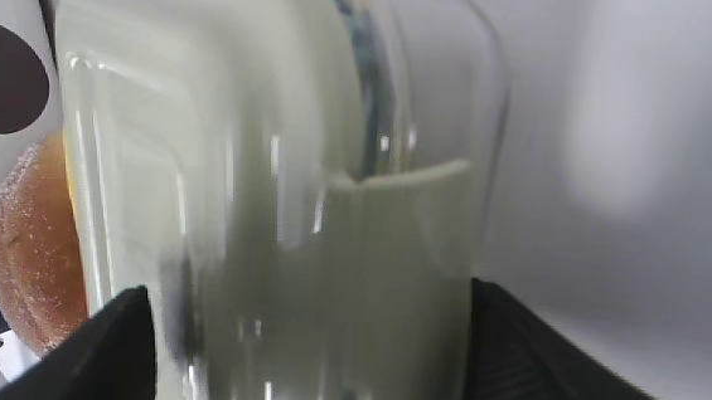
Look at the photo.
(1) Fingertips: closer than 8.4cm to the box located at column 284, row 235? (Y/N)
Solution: Y.
